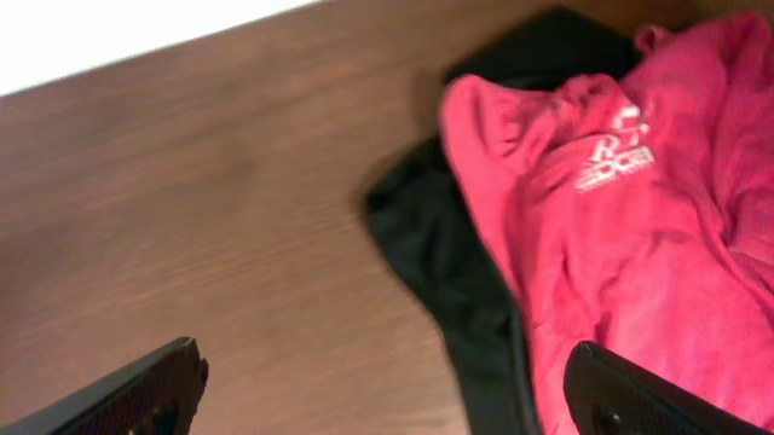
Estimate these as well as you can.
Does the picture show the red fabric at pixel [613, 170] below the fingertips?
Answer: no
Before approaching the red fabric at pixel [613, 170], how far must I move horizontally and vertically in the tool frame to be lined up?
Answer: right: 7.5 inches, then down: 1.2 inches
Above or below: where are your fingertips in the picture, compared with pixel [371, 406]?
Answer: above
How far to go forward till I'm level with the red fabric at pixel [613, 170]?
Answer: 9.6 inches
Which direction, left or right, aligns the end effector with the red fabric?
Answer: right
